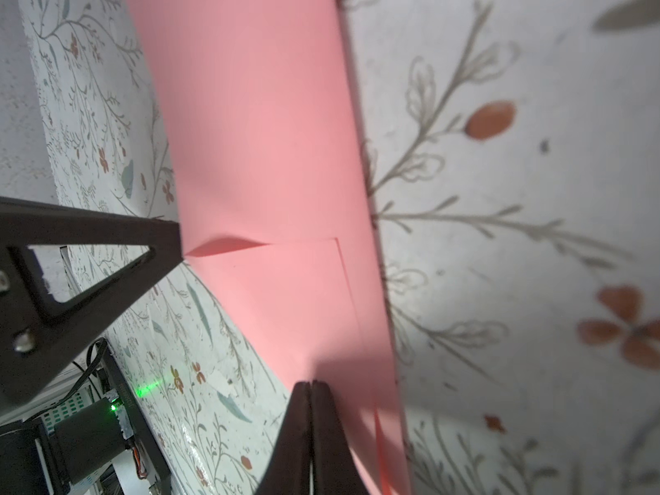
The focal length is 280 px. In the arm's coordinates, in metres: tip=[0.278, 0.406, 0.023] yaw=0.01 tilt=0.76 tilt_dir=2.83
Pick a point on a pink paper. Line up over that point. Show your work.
Pink paper: at (247, 62)
Going straight down, the gripper lands at: (319, 390)
Gap right in the image: about -0.019 m
Gap up in the image: about 0.098 m
Image right, in the arm's axes = (cos(yaw), sin(yaw)) = (cos(0.01), sin(0.01)) = (1.000, 0.010)
Image up, in the arm's axes = (-sin(yaw), cos(yaw)) = (-0.010, 1.000)
Move = gap right * image right + gap up * image up = -0.019 * (1.000, 0.010) + 0.098 * (-0.010, 1.000) = (-0.020, 0.098) m
Target = tip + move = (0.278, 0.406) + (-0.020, 0.098) = (0.258, 0.504) m
Length of the move = sqrt((-0.020)^2 + 0.098^2) = 0.100 m
Lined up already (within 0.02 m)? 0.100 >= 0.02, so no
